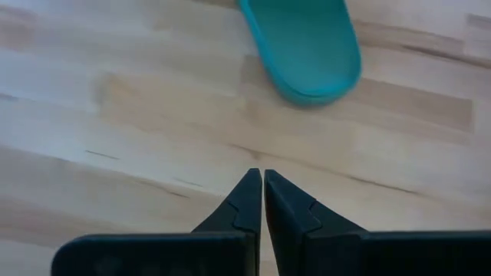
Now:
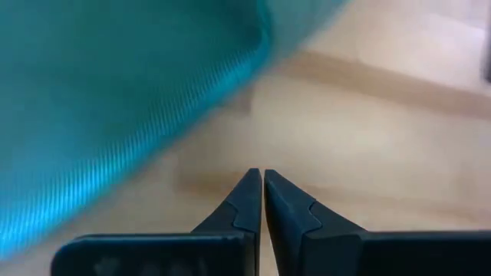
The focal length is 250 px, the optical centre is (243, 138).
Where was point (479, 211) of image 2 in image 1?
[429, 34]
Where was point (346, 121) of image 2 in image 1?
out of view
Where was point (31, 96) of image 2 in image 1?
out of view
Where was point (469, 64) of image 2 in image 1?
out of view
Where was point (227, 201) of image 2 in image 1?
on the gripper
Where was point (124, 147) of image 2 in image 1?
out of view
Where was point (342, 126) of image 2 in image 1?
out of view
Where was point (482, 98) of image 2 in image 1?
out of view
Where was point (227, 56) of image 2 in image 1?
out of view
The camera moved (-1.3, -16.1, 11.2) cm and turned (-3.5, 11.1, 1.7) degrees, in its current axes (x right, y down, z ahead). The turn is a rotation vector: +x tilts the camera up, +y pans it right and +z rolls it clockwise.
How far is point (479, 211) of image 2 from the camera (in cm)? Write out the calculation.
In image 1: (429, 34)
Lens distortion: small
With the camera's turn undone = (429, 34) rotated by (3.5, -11.1, -1.7) degrees = (363, 24)
Parallax in y = 24 − 211 = -187 px
Pixels from centre = 24 − 138 = -114 px
Depth = (focal length × move down − pixels from centre × move ahead) / parallax = (250 × (-16.1) − (-114) × 11.2) / (-187) = (-4025 − (-1276.8)) / (-187) = -2748.2 / (-187) = 14.7 cm
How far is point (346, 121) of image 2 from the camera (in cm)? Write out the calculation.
In image 1: out of view, so can't triangulate
Estimated depth ≈ 13.6 cm
